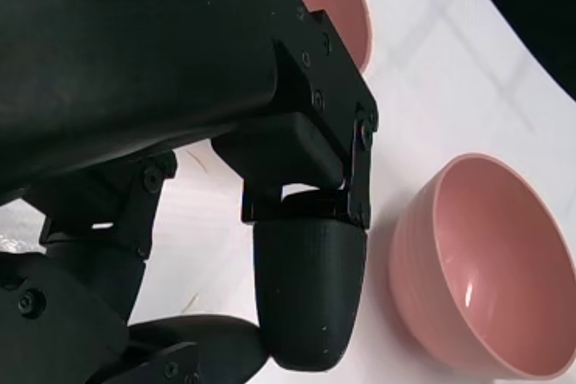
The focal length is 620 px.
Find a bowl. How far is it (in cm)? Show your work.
Location: (485, 286)
Endpoints: (415, 198), (568, 368)
Apparent size = √((568 − 415)² + (368 − 198)²) = 229 px
Physical size ≈ 12.1 cm
Depth = focal length × physical size ÷ apparent size = 620 × 12.1 ÷ 229 = 32.8 cm
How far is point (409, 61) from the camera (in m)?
0.413
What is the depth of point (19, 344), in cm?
8.6
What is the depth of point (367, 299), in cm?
31.8
